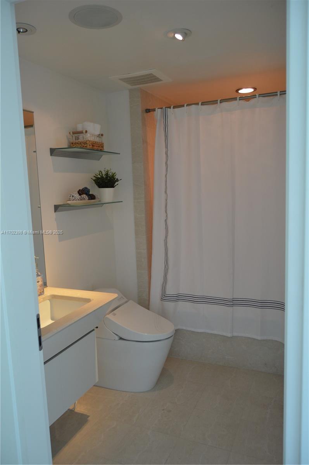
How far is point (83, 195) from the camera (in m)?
2.499
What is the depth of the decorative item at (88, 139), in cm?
255.0
